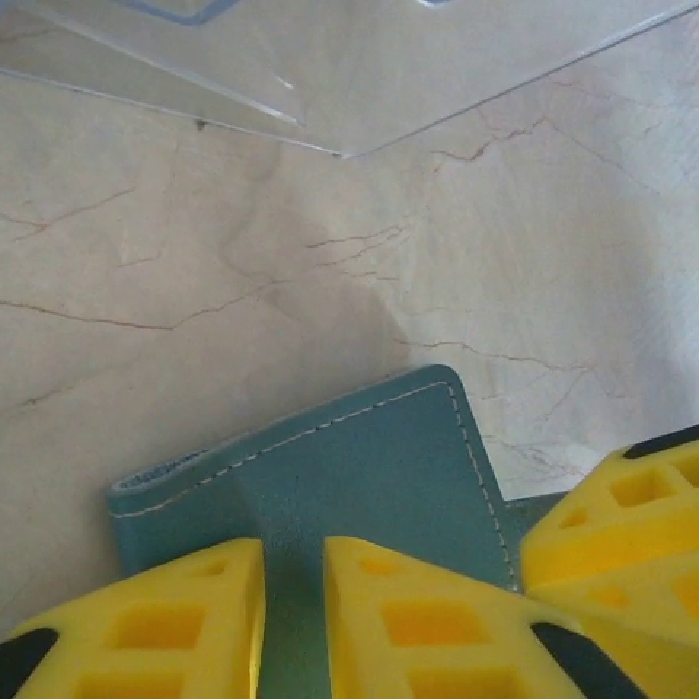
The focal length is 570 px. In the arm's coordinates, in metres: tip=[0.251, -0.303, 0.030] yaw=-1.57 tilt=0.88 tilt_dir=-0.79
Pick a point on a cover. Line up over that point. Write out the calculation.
Cover: pixel (369, 452)
Spot straight below the gripper: (278, 563)
Offset right in the image ≈ 0.022 m
Offset up in the image ≈ 0.018 m
Image right, in the arm's axes = (cos(yaw), sin(yaw)) = (cos(-1.57), sin(-1.57)) = (0.001, -1.000)
Image up, in the arm's axes = (-sin(yaw), cos(yaw)) = (1.000, 0.001)
Move = offset right × image right + offset up × image up = 0.022 × (0.001, -1.000) + 0.018 × (1.000, 0.001) = (0.018, -0.022) m
Goal = tip + move = (0.251, -0.303) + (0.018, -0.022) = (0.269, -0.325) m
Distance to move = √(0.018² + (-0.022)²) = 0.028 m
Lined up already (within 0.02 m)? 0.028 ≥ 0.02, so no
